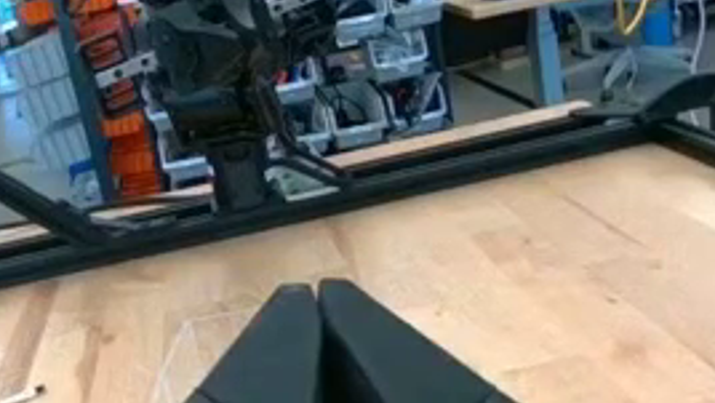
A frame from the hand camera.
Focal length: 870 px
The distance from the camera to point [318, 385] comes out to 7.8 cm.
Measured from the camera, point [406, 228] is 70.2 cm away.
The estimated depth of point [678, 390] from the camera is 44.4 cm.
In this photo, of point [302, 268] and point [409, 86], the more distant one is point [409, 86].
The actual distance between point [318, 385] and point [406, 228] is close to 62.5 cm.
Point [302, 268] and point [678, 390] are 29.4 cm apart.
